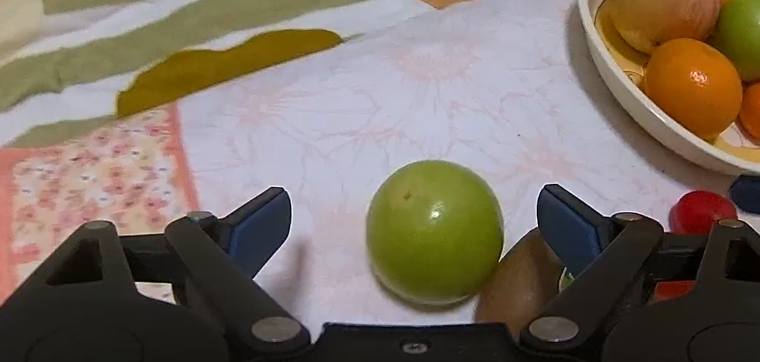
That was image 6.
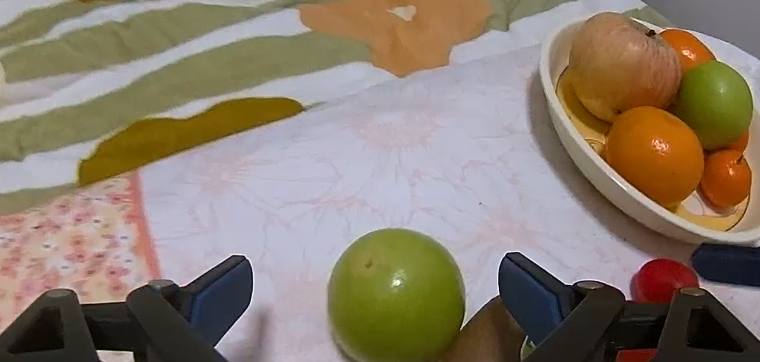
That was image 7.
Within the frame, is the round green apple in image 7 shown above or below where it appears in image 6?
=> below
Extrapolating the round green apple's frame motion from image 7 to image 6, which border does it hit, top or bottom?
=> top
